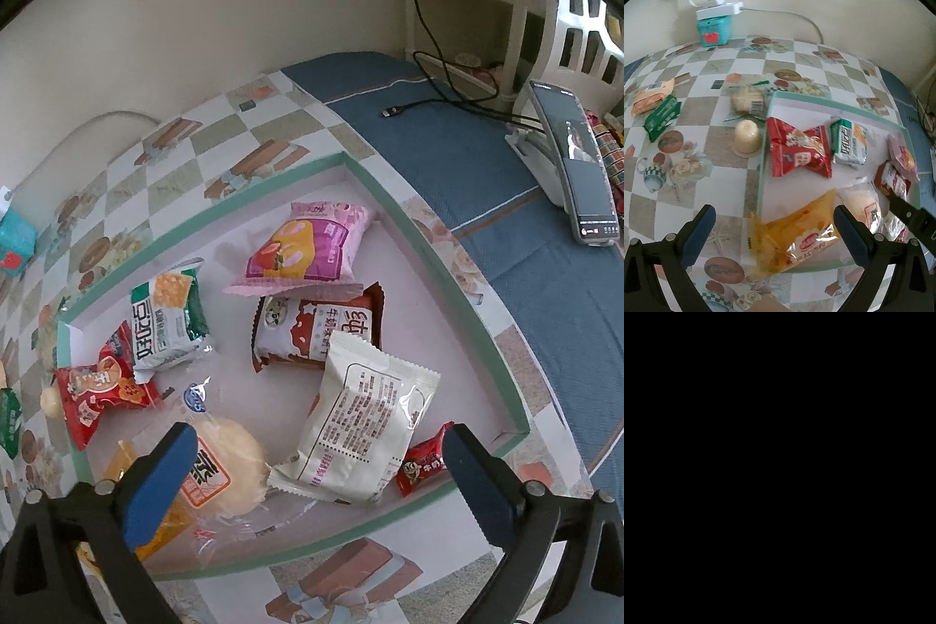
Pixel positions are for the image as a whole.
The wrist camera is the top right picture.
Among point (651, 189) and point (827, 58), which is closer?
point (651, 189)

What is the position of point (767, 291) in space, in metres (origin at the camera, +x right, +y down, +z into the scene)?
(-0.015, 0.177, 0.131)

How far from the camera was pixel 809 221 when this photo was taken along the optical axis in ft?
0.413

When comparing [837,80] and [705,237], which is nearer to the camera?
[705,237]

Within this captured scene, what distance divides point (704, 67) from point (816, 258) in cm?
41.2

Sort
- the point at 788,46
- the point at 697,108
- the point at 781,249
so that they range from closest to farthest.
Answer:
1. the point at 781,249
2. the point at 697,108
3. the point at 788,46

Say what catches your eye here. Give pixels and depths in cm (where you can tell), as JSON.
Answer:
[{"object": "checkered cloth", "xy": [716, 134], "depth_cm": 20.2}, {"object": "teal box", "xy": [713, 30]}, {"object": "orange packet", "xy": [798, 235], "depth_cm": 11.7}, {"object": "shallow green-rimmed tray", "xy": [822, 100], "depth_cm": 21.5}, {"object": "pale pudding cup", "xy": [747, 136], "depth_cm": 17.1}, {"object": "checkered tablecloth", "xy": [702, 62], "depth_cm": 26.3}]

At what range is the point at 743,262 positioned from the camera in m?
0.146

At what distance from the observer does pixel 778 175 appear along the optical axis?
0.527ft

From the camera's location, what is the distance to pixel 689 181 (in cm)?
17.2

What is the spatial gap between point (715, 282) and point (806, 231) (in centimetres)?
14.6

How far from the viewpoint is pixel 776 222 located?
0.133 meters

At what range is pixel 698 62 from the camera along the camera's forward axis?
263mm

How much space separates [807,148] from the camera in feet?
0.534

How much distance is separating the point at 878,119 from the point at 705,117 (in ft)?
1.014

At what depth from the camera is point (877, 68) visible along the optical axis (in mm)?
349

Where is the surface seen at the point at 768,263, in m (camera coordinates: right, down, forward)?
(-0.009, 0.098, 0.109)

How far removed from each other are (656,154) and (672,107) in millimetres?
81
